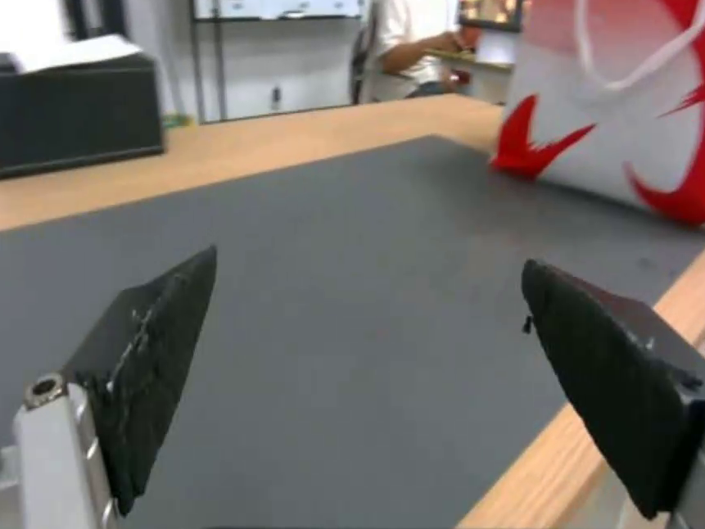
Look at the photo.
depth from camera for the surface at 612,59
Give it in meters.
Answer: I'd estimate 0.429 meters.
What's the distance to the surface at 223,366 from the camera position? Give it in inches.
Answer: Approximately 9.8 inches.
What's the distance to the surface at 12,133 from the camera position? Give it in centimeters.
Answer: Depth: 43.4 centimeters.
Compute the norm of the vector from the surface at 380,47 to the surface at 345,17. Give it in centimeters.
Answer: Straight line: 121.0 centimeters.
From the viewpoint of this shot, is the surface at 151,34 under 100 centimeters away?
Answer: no
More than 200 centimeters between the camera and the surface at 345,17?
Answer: yes
